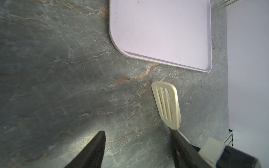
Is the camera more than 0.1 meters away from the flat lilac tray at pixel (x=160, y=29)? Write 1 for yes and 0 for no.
1
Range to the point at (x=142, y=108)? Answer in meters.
Close to 0.177 meters.
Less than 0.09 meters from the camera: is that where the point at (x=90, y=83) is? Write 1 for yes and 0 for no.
0
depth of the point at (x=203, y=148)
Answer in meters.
0.122 meters or so.
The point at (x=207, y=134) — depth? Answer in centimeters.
The point at (x=207, y=134) sits about 34.4 centimeters away.
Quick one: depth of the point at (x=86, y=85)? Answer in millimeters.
It's about 125 millimeters away.
